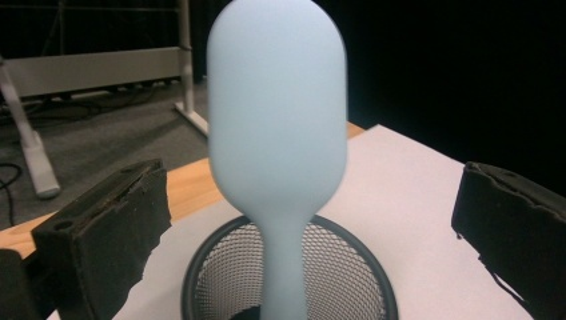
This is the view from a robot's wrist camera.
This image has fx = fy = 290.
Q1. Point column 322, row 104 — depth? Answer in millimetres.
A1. Its depth is about 130 mm.

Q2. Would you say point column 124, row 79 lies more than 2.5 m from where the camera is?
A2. no

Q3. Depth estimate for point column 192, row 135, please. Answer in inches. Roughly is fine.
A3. About 62 in from the camera.

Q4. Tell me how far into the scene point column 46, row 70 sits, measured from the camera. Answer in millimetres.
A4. That's 1189 mm.

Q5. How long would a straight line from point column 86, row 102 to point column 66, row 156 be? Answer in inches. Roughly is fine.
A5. Straight line: 22 in.

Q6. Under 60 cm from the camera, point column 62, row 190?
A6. no

